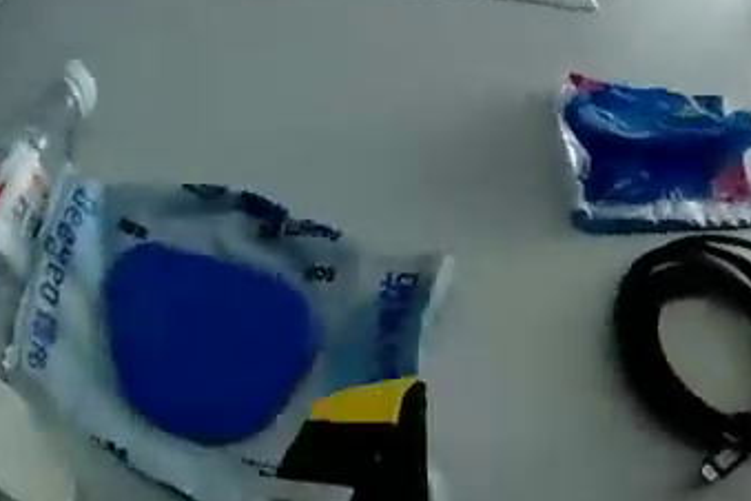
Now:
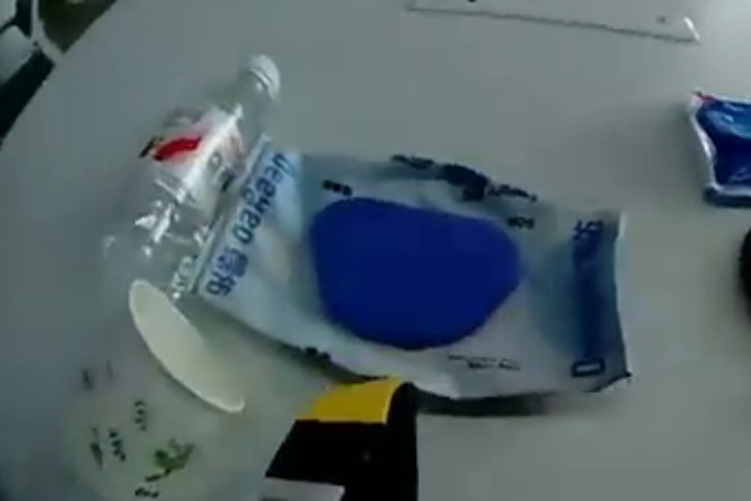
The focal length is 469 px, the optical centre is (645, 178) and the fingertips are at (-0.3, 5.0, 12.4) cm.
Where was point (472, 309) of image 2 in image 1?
[264, 395]
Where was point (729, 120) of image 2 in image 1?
[609, 116]
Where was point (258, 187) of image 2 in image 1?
[59, 234]
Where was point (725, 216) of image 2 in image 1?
[600, 246]
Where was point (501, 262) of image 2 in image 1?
[294, 331]
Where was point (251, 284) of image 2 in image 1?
[60, 358]
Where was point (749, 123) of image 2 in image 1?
[638, 117]
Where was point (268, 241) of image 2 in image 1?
[73, 302]
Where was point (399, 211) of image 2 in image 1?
[189, 261]
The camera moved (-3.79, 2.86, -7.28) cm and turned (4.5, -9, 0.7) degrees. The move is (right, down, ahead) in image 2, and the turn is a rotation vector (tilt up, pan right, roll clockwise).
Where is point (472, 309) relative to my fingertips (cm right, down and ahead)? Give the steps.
Match in image 1: (264, 395)
Lens distortion: too large to triangulate
Depth by eye: about 19.4 cm
Right of the camera: about -7.7 cm
Down from the camera: about 5.8 cm
From the fingertips = (right, down, depth) - fingertips = (-7.7, 5.8, 19.4) - (-0.3, 5.0, 12.4) = (-7.4, 0.8, 7.0) cm
Between the fingers? no
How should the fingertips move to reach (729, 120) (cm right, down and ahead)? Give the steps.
Match in image 1: (609, 116)
Lens distortion: small
Without the rotation = (609, 116) rotated by (-4.5, 9, -0.7) degrees = (682, 153)
Shift in x = 682 - 729 = -47 px
Pixels from centre = 682 - 645 = 37 px
Depth = (focal length * move right - pixels from centre * move ahead) / shift = (469 * (-3.79) - 37 * (-7.28)) / (-47) = (-1777.51 - (-269.36)) / (-47) = -1508.15 / (-47) = 32.1 cm
Right of the camera: about 5.9 cm
Down from the camera: about -4.0 cm
From the fingertips = (right, down, depth) - fingertips = (5.9, -4.0, 32.1) - (-0.3, 5.0, 12.4) = (6.2, -9.0, 19.7) cm
Between the fingers? no
